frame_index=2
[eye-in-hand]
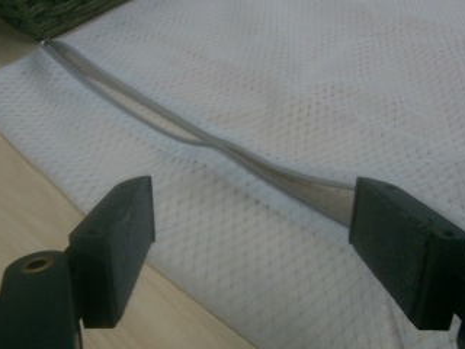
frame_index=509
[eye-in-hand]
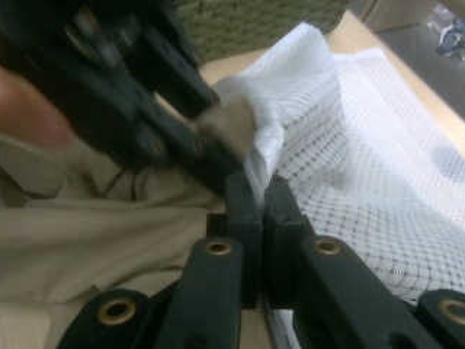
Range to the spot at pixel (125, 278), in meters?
0.202 m
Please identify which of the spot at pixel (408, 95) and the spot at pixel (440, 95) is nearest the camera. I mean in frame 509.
The spot at pixel (408, 95)
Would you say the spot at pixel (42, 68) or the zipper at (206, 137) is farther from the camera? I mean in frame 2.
The spot at pixel (42, 68)
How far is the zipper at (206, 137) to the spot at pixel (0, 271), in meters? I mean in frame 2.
0.141 m
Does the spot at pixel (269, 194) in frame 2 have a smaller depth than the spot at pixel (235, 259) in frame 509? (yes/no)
No
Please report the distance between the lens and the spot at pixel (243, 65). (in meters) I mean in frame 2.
0.265 m
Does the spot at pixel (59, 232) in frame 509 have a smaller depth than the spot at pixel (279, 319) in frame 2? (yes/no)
No
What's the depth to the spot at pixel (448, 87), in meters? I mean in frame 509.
1.755 m
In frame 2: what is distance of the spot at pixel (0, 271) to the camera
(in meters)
0.163 m
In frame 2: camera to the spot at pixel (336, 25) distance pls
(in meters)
0.305 m
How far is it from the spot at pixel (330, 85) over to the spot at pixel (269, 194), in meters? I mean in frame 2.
0.119 m
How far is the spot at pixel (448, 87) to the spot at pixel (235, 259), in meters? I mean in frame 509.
2.119 m
